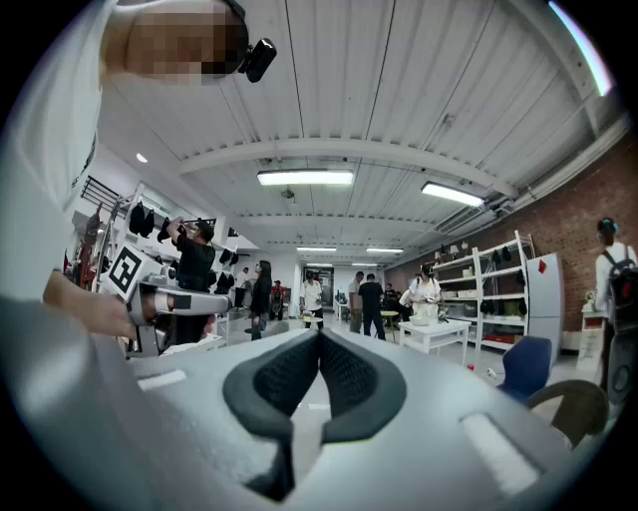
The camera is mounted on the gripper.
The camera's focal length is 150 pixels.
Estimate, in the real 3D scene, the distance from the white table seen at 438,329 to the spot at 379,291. They're about 1.55 metres apart.
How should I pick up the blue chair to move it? Grip its backrest and seat, then lift
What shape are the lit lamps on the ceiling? Long and rectangular
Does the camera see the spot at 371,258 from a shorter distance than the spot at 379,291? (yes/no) no
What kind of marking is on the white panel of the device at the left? A black-and-white square fiducial marker
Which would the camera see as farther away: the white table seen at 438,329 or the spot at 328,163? Probably the spot at 328,163.
